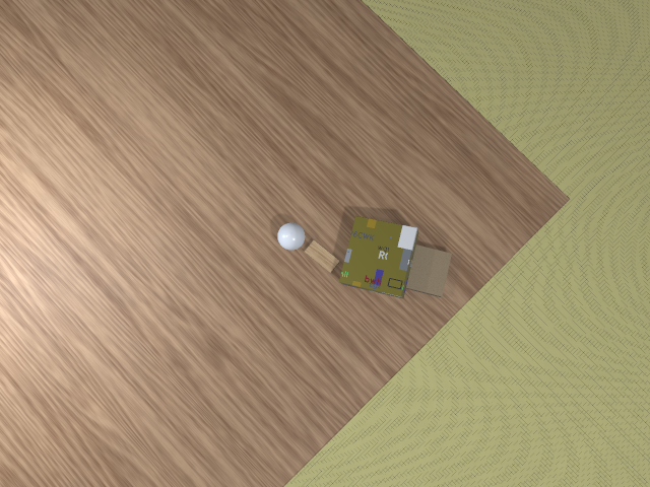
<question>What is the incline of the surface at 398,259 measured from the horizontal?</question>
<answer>15°</answer>
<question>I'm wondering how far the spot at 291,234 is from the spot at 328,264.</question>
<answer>0.08 metres</answer>
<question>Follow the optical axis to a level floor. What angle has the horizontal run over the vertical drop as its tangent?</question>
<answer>8°</answer>
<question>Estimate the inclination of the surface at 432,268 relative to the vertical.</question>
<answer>90°</answer>
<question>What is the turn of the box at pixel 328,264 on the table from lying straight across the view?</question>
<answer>39°</answer>
